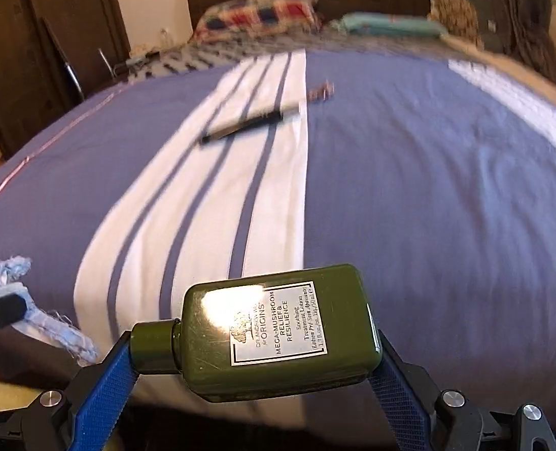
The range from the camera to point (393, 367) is 8 centimetres.
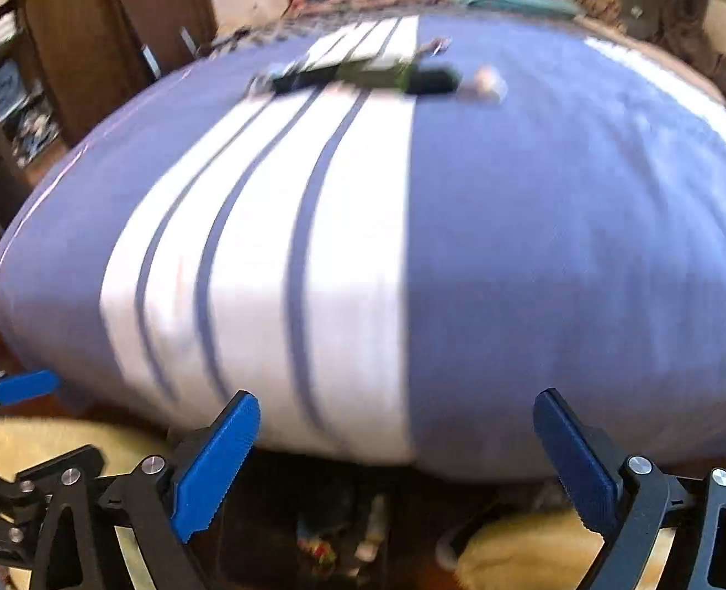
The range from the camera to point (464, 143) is 18 centimetres.
